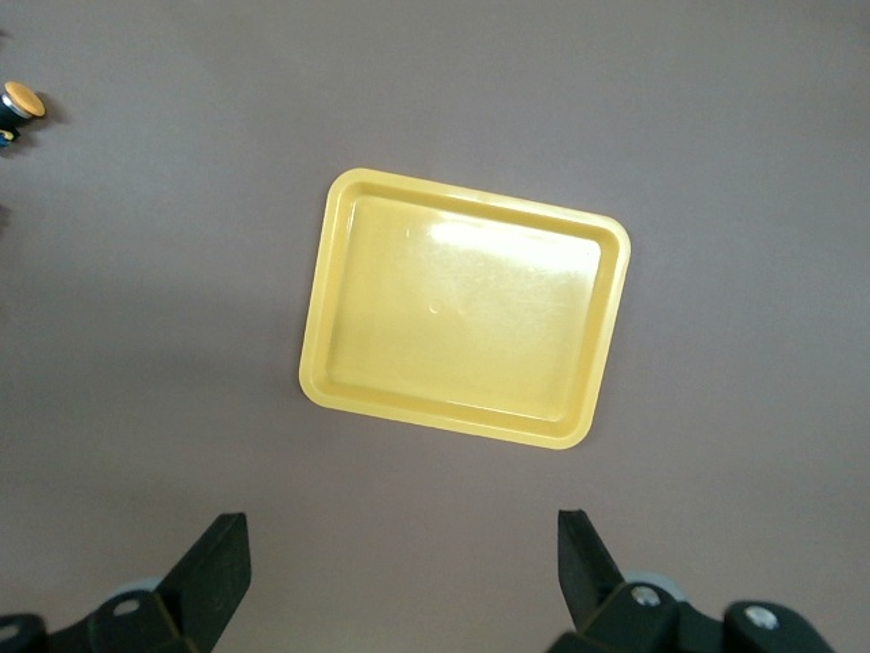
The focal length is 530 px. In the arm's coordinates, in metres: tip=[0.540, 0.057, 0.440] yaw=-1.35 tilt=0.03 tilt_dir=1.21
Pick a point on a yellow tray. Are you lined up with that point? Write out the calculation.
Yellow tray: at (464, 309)
Where the gripper would land: (433, 341)
Gap right in the picture ≈ 0.036 m
Gap up in the picture ≈ 0.036 m
Picture right, in the arm's axes = (cos(yaw), sin(yaw)) = (cos(-1.35), sin(-1.35)) = (0.219, -0.976)
Picture up, in the arm's axes = (-sin(yaw), cos(yaw)) = (0.976, 0.219)
Move = gap right × picture right + gap up × picture up = 0.036 × (0.219, -0.976) + 0.036 × (0.976, 0.219) = (0.043, -0.027) m
Target = tip + move = (0.540, 0.057) + (0.043, -0.027) = (0.583, 0.030) m
Length of the move = √(0.043² + (-0.027)²) = 0.051 m
Lined up (within 0.02 m)? 0.051 ≥ 0.02, so no
